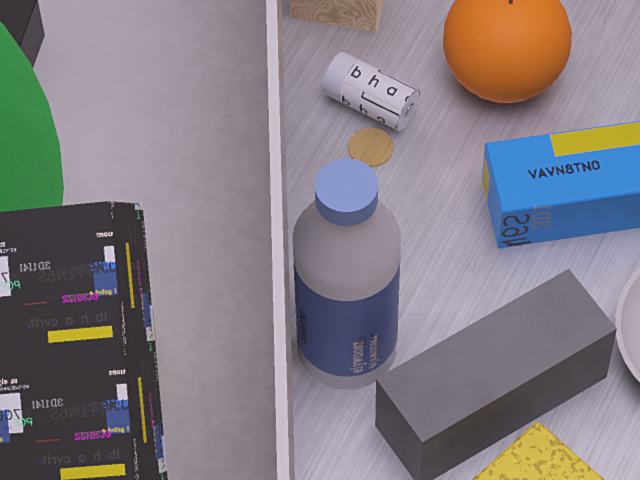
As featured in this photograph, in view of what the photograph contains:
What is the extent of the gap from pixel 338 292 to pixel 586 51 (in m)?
0.280

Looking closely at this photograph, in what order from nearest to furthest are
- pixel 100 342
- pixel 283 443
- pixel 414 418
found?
pixel 100 342
pixel 283 443
pixel 414 418

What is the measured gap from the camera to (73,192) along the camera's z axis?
123.8 centimetres

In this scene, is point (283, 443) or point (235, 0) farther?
point (235, 0)

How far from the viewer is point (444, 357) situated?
3.690ft

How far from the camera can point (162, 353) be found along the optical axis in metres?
1.185

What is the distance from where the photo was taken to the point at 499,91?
1.234 metres

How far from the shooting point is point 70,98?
1271mm

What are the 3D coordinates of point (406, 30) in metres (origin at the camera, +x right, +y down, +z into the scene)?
(0.050, -0.122, 1.296)

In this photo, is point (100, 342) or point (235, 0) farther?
point (235, 0)

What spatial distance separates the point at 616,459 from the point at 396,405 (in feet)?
0.415

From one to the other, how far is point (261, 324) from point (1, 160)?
0.192m

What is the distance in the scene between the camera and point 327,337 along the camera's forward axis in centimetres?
113.1

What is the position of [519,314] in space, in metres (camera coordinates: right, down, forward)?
(0.102, 0.038, 1.137)

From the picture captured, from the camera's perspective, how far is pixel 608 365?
1166mm

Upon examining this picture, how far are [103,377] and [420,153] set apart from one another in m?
0.432

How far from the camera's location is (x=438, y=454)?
1125mm
